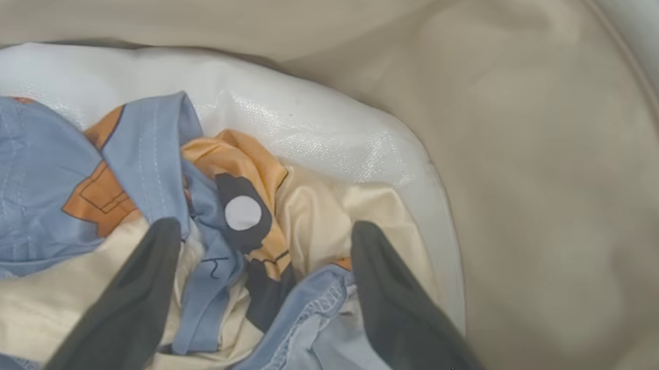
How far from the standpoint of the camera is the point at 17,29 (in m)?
0.166

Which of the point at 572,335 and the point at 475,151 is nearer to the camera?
the point at 572,335

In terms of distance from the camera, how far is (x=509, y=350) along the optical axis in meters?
0.174

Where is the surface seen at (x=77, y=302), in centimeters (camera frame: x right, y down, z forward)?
(-8.8, 4.1, 14.3)

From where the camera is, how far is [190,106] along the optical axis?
7.51 inches

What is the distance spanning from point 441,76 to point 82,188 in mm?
156

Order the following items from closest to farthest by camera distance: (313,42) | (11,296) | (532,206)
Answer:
(11,296) < (532,206) < (313,42)

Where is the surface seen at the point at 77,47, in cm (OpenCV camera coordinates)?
(-11.6, -6.3, 18.7)

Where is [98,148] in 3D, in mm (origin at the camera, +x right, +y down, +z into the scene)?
(-94, -15, 167)

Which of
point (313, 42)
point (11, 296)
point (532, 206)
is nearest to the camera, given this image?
point (11, 296)

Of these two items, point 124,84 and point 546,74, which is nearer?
point 546,74

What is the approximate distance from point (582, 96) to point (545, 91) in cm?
1.3

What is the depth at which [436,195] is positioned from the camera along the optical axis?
0.695 feet

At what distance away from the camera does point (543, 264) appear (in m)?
0.167

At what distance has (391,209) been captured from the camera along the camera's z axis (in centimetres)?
19.0

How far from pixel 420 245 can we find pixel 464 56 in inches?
3.11

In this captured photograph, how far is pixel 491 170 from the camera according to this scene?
0.614 ft

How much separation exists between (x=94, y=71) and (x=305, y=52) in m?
0.101

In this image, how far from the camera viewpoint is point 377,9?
0.181 m

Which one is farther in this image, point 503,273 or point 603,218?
point 503,273

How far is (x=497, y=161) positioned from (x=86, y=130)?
17.4 cm

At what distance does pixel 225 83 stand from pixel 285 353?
12.8 centimetres

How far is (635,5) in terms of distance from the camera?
0.411 ft
